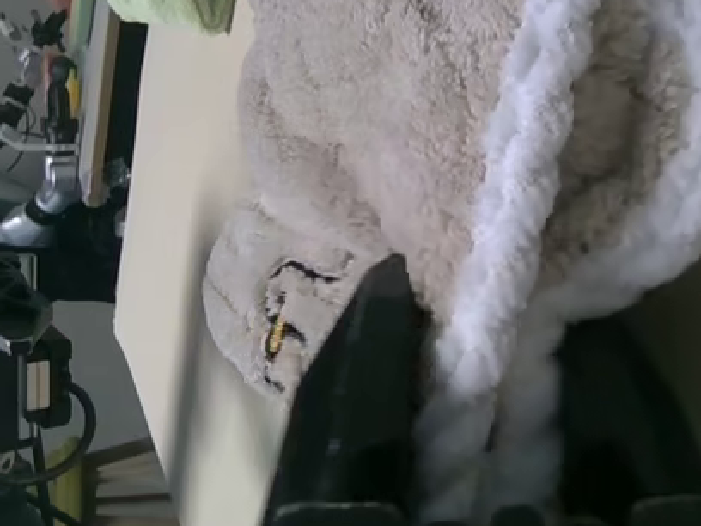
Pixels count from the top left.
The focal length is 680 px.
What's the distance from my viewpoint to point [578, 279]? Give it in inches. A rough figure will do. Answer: 4 inches
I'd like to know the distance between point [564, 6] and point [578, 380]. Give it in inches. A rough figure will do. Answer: 2 inches
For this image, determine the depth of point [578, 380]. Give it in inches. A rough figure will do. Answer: 3 inches
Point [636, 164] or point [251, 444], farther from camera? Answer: Point [251, 444]
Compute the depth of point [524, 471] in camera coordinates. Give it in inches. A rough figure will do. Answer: 3 inches
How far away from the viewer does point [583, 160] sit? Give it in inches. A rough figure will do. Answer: 4 inches
